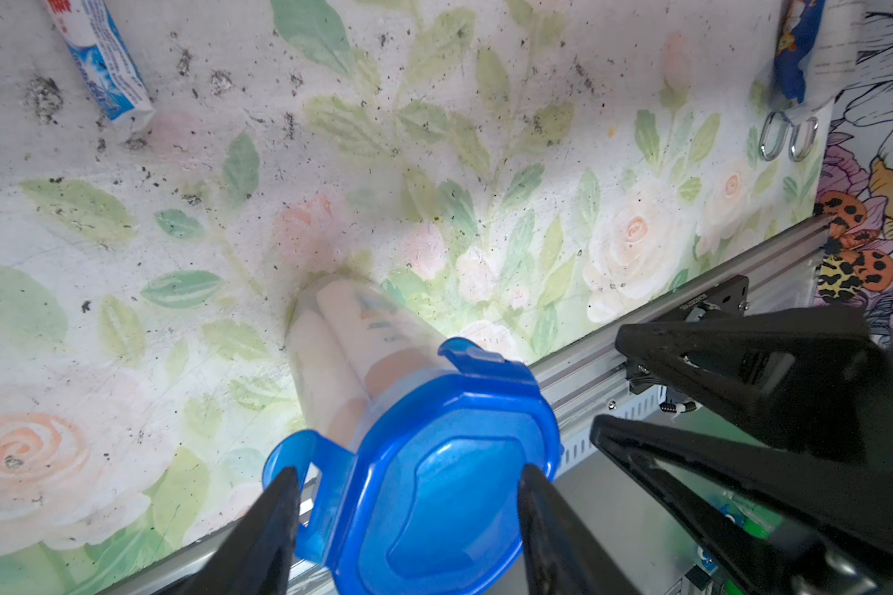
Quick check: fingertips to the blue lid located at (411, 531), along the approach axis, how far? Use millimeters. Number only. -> 8
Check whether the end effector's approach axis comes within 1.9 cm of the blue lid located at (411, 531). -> no
